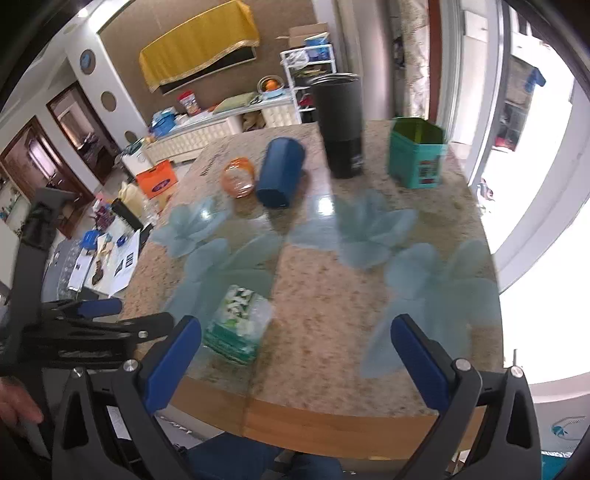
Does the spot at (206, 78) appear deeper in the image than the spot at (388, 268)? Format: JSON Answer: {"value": true}
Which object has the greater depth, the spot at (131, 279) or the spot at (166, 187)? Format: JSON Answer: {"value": "spot at (166, 187)"}
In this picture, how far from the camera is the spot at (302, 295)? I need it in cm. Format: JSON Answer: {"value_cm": 28.3}
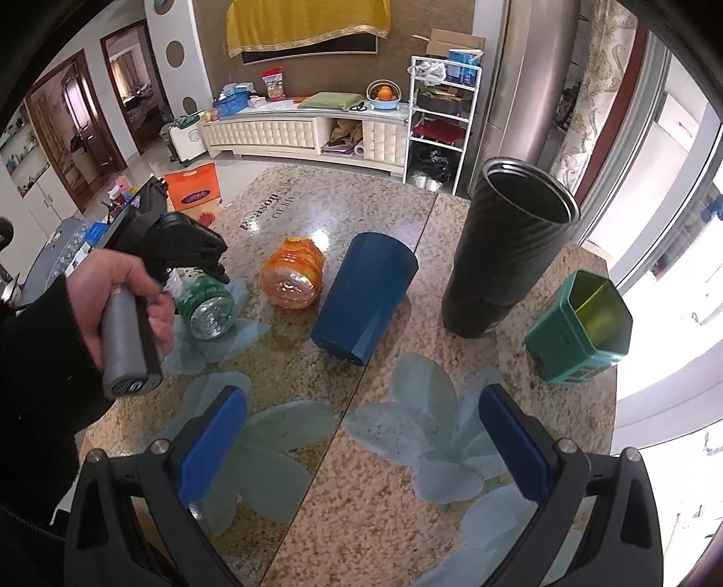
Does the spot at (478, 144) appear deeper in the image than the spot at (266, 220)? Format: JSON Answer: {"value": true}
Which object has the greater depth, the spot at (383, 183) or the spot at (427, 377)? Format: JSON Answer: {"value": "spot at (383, 183)"}
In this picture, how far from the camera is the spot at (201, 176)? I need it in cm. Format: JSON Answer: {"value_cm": 64.7}
